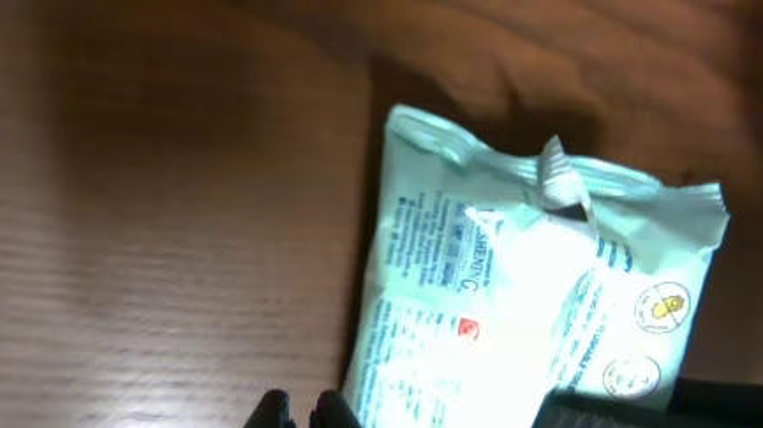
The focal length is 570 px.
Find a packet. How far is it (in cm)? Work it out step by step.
Location: (541, 252)
Opposite edges: (363, 307), (675, 373)
Size in pixels = sqrt((675 - 363)^2 + (373 - 307)^2) = 319 px
Actual size ≈ 7.7 cm
Distance = focal length * actual size / size in pixels = 570 * 7.7 / 319 = 13.8 cm
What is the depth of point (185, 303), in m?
0.148
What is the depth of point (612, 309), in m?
0.135
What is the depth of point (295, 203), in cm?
15.1
